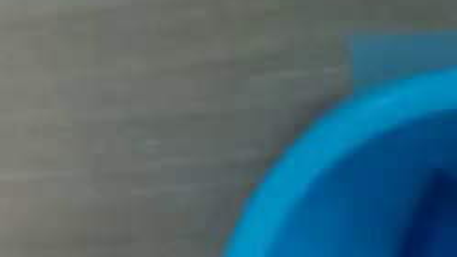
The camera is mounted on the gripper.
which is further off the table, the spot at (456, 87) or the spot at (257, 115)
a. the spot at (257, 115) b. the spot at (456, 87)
b
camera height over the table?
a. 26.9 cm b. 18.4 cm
a
